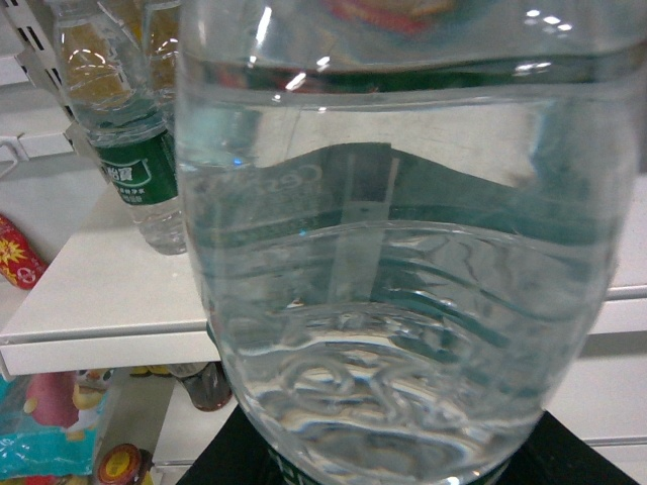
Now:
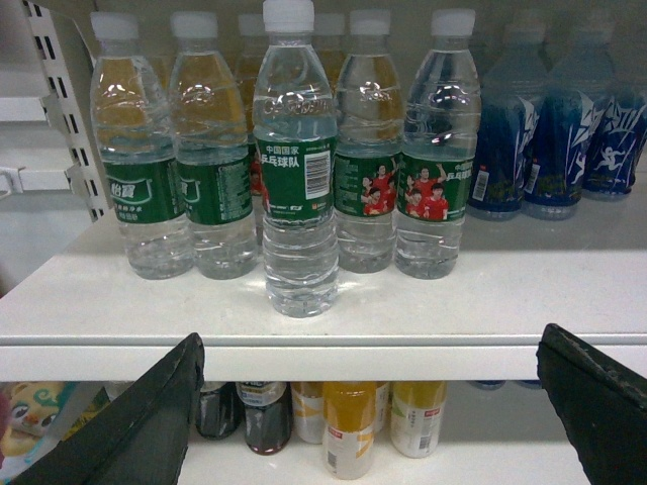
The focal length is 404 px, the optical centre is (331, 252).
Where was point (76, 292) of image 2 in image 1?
[100, 276]
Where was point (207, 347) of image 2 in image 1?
hidden
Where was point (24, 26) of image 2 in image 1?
out of view
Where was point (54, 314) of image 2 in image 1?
[84, 303]
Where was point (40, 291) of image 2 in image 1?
[67, 277]
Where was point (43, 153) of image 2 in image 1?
[38, 115]
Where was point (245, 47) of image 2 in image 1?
out of view
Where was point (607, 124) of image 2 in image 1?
out of view
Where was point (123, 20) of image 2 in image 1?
out of view
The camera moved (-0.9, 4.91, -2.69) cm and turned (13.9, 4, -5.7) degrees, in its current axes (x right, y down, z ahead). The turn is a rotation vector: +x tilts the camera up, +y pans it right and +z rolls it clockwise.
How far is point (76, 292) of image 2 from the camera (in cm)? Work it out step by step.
In image 1: (100, 276)
Lens distortion: small
Without the rotation = (100, 276) rotated by (-13.9, -4, 5.7) degrees = (44, 354)
Parallax in y = 354 - 292 = 62 px
Pixels from centre = 354 - 252 = 102 px
Depth = (focal length * move down - pixels from centre * move ahead) / parallax = (404 * 4.91 - 102 * (-2.69)) / 62 = (1983.64 - (-274.38)) / 62 = 2258.02 / 62 = 36.4 cm
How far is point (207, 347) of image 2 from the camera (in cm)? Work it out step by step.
In image 1: hidden, so can't triangulate
Depth by eye ~ 31.7 cm
